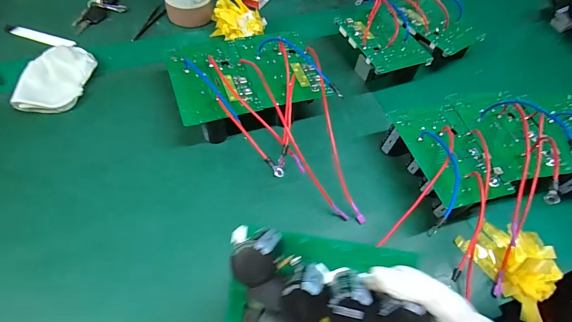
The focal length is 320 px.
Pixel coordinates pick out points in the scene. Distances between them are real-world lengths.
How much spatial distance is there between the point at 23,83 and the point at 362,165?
1.690 feet

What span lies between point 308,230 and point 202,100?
23.0 cm

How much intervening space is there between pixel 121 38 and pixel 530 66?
2.660 ft

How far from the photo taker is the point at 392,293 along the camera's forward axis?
9.07 inches

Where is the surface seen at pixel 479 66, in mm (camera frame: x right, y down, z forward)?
(377, -185, 630)

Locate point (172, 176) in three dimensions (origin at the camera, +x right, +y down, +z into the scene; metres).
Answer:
(-0.153, 0.021, 0.437)

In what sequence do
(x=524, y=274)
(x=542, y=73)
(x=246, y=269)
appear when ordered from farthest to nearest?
(x=542, y=73)
(x=524, y=274)
(x=246, y=269)

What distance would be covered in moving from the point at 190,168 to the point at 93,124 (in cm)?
16.8

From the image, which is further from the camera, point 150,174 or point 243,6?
point 243,6

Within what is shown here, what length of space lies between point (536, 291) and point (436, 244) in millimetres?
113

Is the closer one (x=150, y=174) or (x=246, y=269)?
(x=246, y=269)

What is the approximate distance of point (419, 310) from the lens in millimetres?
223

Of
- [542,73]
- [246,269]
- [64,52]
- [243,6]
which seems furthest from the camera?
[542,73]

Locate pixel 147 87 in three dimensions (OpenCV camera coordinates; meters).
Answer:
(-0.221, -0.117, 0.514)

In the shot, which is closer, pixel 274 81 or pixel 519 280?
pixel 519 280

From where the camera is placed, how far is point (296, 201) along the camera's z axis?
44.4 cm

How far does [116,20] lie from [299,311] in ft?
2.066

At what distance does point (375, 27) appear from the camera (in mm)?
581

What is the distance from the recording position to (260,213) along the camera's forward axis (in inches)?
17.30

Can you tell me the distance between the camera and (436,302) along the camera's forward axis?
8.80 inches

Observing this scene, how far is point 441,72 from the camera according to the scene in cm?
59.4

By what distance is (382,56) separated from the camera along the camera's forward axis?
0.535m

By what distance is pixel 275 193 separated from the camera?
44.8 centimetres
